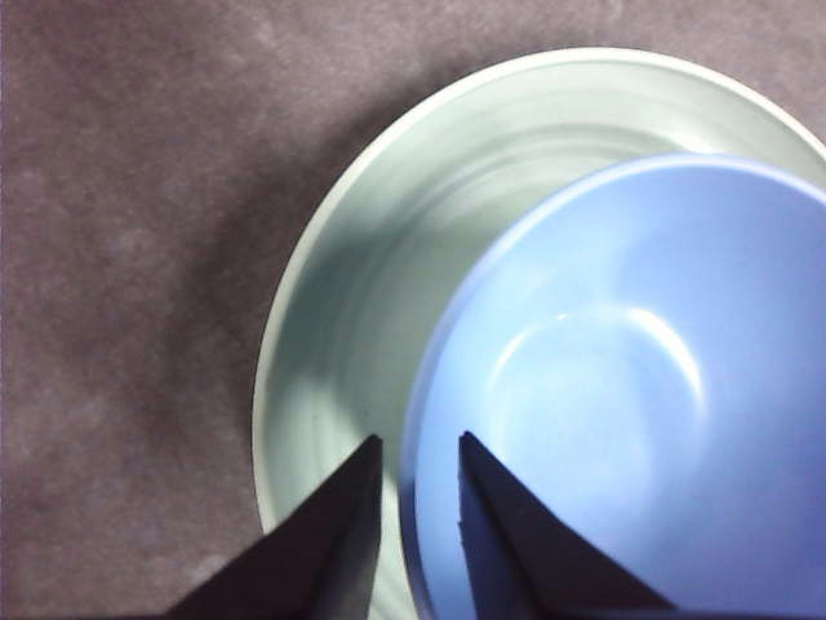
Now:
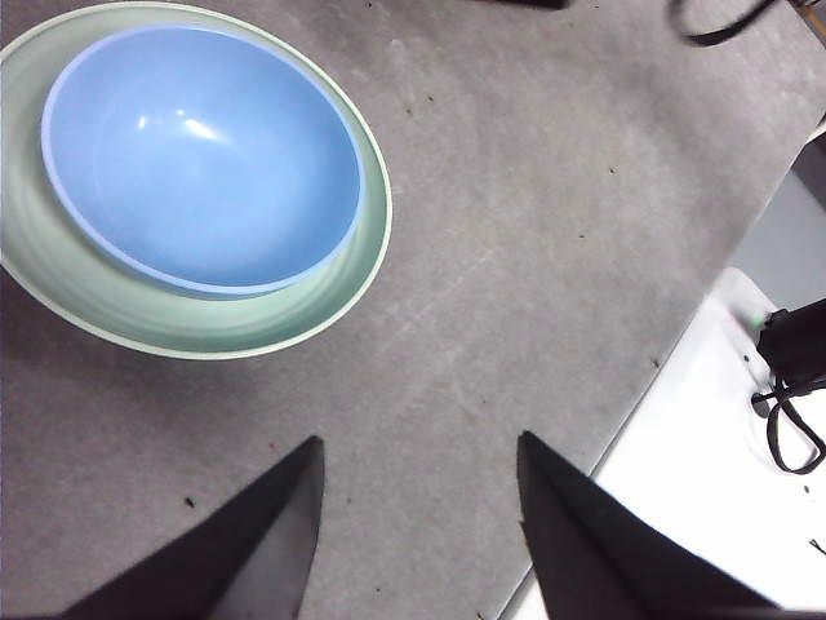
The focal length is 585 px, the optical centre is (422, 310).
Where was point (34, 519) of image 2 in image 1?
out of view
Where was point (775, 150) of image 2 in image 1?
out of view
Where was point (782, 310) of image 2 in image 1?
out of view
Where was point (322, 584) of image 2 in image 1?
out of view
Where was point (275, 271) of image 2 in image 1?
out of view
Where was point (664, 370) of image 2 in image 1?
out of view
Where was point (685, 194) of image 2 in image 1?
out of view
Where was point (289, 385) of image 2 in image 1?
out of view
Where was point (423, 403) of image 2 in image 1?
out of view
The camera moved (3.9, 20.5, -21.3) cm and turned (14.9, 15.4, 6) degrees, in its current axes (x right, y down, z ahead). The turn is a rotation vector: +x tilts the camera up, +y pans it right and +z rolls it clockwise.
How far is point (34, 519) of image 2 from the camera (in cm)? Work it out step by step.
Match in image 1: out of view, so can't triangulate
Estimated depth ~ 23.9 cm
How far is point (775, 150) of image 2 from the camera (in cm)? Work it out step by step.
Match in image 1: out of view, so can't triangulate
Estimated depth ~ 61.8 cm
